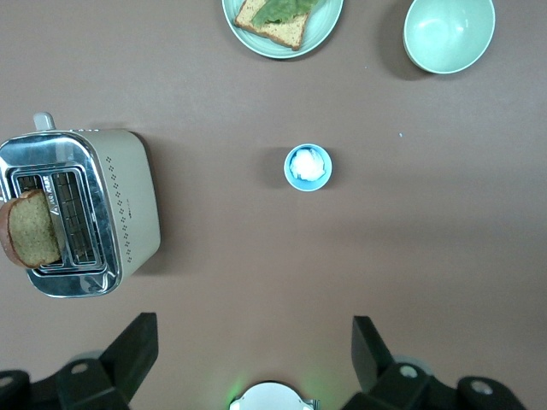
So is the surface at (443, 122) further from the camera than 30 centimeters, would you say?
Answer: Yes
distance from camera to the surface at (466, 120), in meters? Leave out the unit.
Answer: 0.584
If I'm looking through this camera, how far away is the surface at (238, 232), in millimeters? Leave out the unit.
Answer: 656
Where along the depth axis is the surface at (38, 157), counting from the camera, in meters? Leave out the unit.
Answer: 0.457
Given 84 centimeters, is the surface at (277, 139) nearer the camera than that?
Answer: Yes
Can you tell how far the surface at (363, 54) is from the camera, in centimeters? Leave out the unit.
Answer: 56.8
